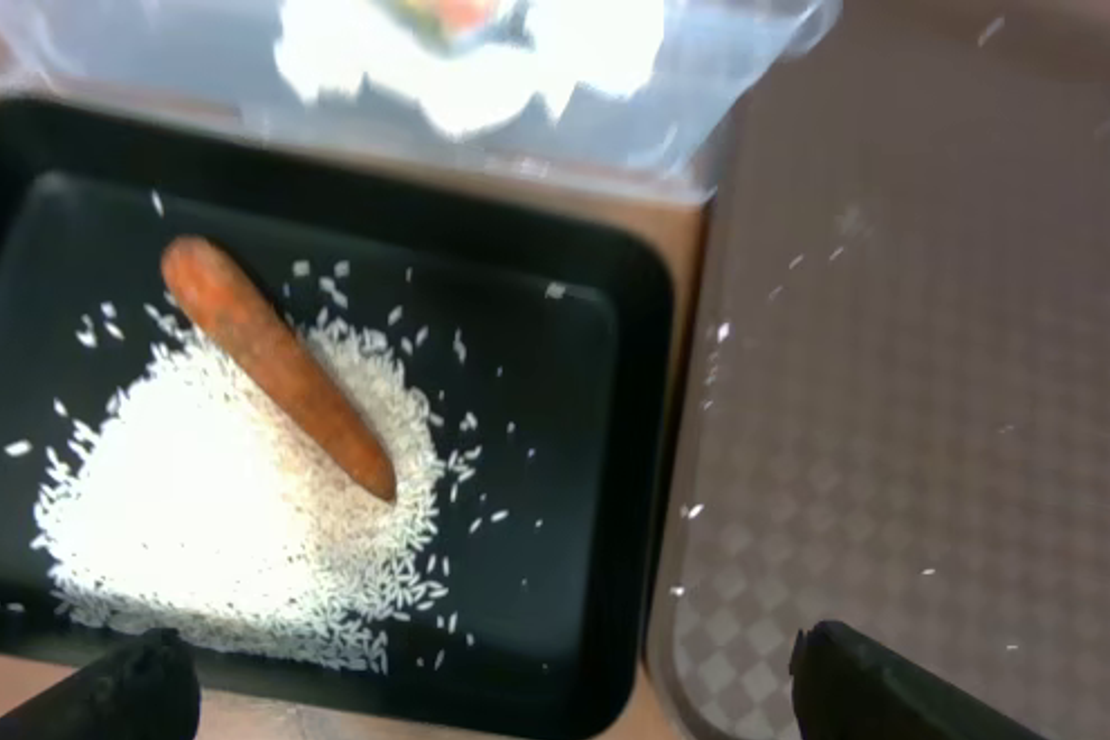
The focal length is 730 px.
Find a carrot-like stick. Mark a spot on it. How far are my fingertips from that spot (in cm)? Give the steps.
Where the fingertips would meet: pixel (482, 662), depth ≈ 9.5 cm
Carrot-like stick: pixel (211, 290), depth ≈ 26.3 cm
Ahead = object depth − fingertip depth = 26.3 − 9.5 = 16.8 cm
Right of the fingertips ≈ -9.9 cm
Down from the fingertips ≈ -7.5 cm
Total distance = √(ahead² + right² + down²) = √(16.8² + (-9.9)² + (-7.5)²) = 20.9 cm
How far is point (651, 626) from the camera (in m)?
0.279
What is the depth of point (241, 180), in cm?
28.5
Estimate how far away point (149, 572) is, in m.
0.260
